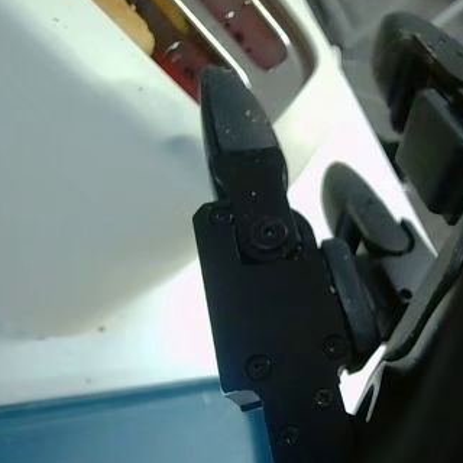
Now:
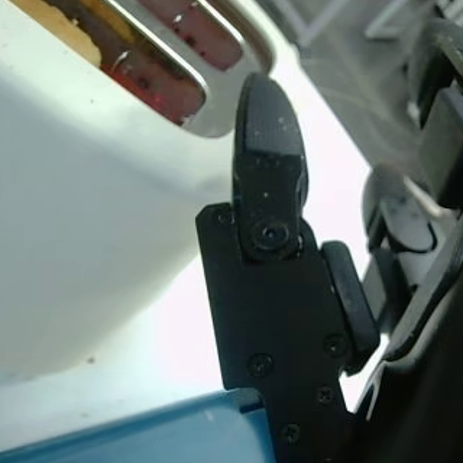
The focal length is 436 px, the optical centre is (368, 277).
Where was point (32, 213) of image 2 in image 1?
[68, 184]
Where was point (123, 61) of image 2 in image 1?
[174, 50]
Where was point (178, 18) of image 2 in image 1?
[230, 14]
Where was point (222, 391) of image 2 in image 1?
[220, 381]
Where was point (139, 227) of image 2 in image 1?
[166, 210]
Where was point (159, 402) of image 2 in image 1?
[160, 379]
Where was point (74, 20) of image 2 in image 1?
[133, 6]
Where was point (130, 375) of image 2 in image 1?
[136, 348]
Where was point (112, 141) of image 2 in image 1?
[153, 127]
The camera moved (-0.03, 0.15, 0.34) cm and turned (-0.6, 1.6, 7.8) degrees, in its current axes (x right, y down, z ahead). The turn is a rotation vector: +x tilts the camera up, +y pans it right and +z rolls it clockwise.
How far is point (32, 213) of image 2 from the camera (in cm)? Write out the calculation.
In image 1: (68, 184)
Lens distortion: small
With the camera's turn undone = (68, 184) rotated by (0.6, -1.6, -7.8) degrees = (39, 221)
Parallax in y = 221 − 213 = 8 px, too small to triangulate
Depth ≈ 11.7 cm
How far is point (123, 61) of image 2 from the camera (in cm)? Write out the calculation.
In image 1: (174, 50)
Lens distortion: small
With the camera's turn undone = (174, 50) rotated by (0.6, -1.6, -7.8) degrees = (128, 71)
Parallax in y = 71 − 61 = 10 px
Pixels from centre = 71 − 277 = -206 px
Depth = (focal length × move down − pixels from centre × move ahead) ÷ parallax = (436 × 0.15 − (-206) × 0.34) ÷ 10 = (65.4 − (-70.04)) ÷ 10 = 135.44 ÷ 10 = 13.5 cm
